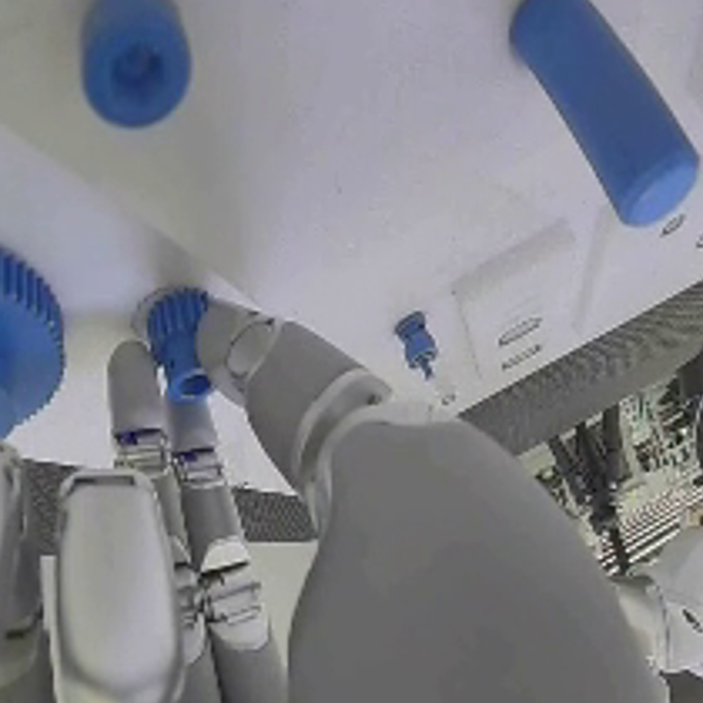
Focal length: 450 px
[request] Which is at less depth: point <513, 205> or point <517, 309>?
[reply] point <513, 205>
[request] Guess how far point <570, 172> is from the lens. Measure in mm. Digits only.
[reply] 144
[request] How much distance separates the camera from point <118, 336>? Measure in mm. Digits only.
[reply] 128
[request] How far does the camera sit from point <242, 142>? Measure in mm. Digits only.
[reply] 92
